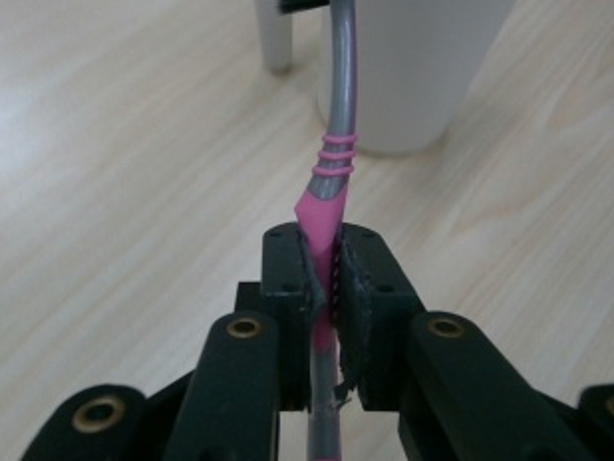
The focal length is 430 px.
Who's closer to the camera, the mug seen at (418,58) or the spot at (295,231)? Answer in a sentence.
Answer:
I'd say the spot at (295,231).
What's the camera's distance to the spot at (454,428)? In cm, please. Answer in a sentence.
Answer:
The depth is 5.4 cm.
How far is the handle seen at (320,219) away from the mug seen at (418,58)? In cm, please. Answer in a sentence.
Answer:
My estimate is 10.2 cm.
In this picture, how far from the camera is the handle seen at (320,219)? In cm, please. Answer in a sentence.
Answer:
It's roughly 8.7 cm from the lens.
